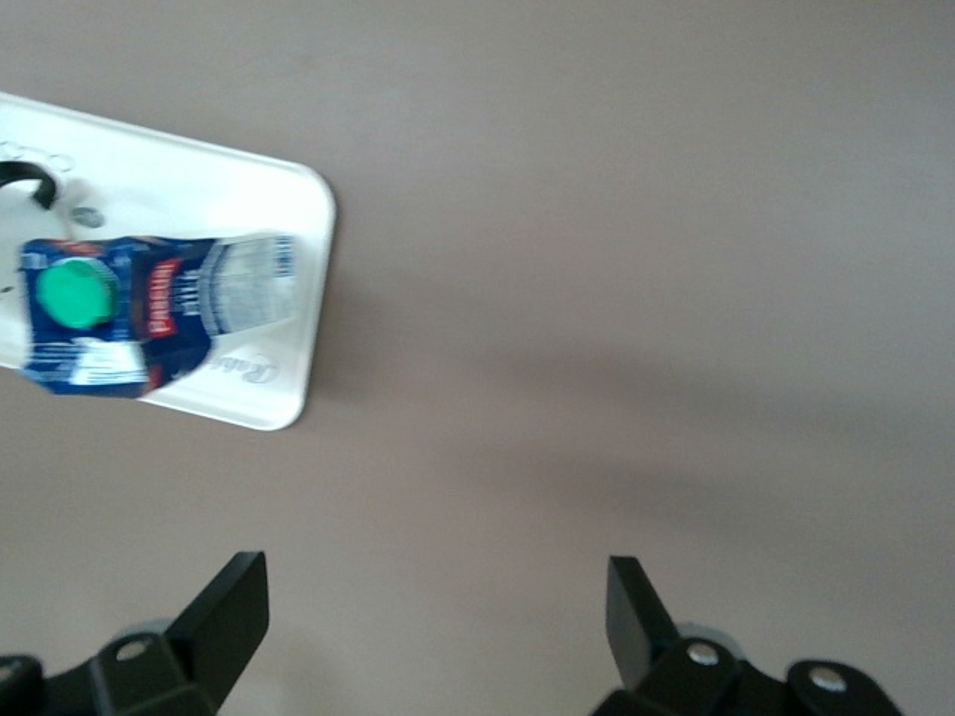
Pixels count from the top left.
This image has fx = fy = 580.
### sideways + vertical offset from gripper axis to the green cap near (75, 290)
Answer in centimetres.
Left by 18.1 centimetres, up by 8.0 centimetres

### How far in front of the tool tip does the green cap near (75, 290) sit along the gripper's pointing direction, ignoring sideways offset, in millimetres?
120 millimetres

